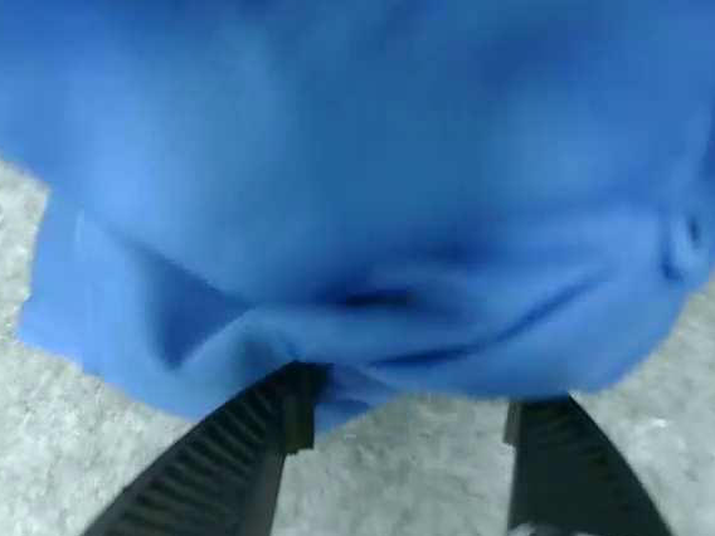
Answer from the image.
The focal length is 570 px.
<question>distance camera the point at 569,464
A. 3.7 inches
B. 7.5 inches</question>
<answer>A</answer>
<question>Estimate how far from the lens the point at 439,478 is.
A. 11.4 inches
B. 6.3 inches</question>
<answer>B</answer>
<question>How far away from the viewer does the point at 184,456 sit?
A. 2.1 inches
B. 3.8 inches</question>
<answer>B</answer>
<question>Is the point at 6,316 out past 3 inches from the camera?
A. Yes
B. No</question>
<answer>A</answer>
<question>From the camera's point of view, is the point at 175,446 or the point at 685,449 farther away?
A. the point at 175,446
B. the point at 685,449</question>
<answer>B</answer>
